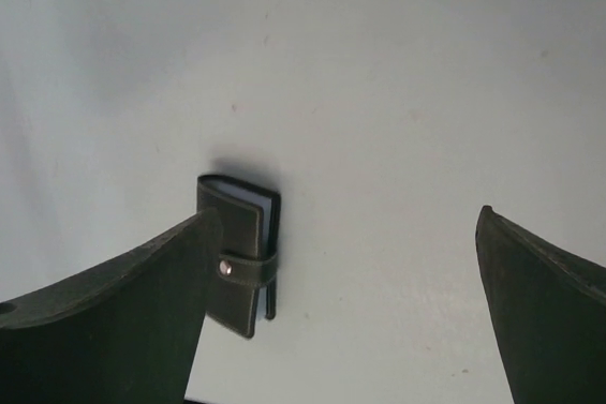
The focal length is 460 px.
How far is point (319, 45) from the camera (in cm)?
28.8
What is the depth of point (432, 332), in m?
0.279
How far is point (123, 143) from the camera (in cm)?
42.5
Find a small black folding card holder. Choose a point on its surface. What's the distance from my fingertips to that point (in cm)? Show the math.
Where the fingertips would meet: pixel (346, 222), depth ≈ 14.9 cm
Small black folding card holder: pixel (248, 204), depth ≈ 31.3 cm
Ahead = object depth - fingertip depth = 31.3 - 14.9 = 16.4 cm
Right of the fingertips ≈ -6.8 cm
Down from the fingertips ≈ 0.7 cm
Total distance = √(ahead² + right² + down²) = √(16.4² + (-6.8)² + 0.7²) = 17.8 cm
